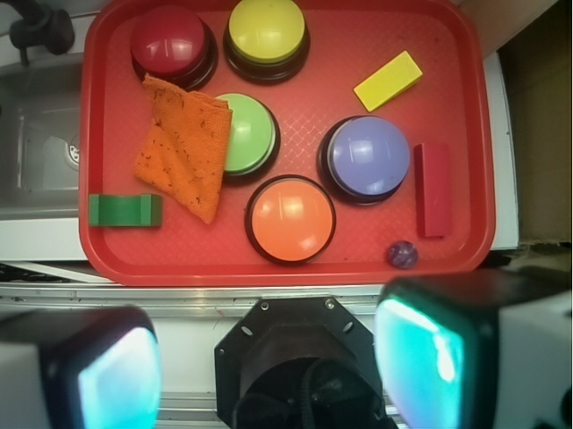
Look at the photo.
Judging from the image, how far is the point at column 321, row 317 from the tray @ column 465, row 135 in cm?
They're about 24.0cm apart.

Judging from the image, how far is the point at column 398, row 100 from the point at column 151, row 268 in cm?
They're about 30.3cm apart.

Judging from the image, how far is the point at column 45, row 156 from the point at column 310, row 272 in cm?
They're about 30.4cm apart.

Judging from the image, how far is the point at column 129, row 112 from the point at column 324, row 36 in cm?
They're about 21.8cm apart.

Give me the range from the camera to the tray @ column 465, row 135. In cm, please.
Its depth is about 29.9cm.

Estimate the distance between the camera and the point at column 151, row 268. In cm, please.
28.9cm, roughly.

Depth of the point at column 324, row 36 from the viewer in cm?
Close to 29.9cm.

